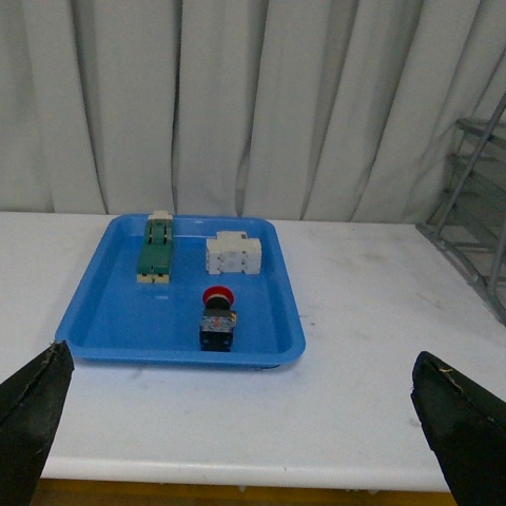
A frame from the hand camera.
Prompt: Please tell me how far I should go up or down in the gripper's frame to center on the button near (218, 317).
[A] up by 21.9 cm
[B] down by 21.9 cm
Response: B

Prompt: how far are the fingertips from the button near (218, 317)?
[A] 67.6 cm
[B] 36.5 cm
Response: B

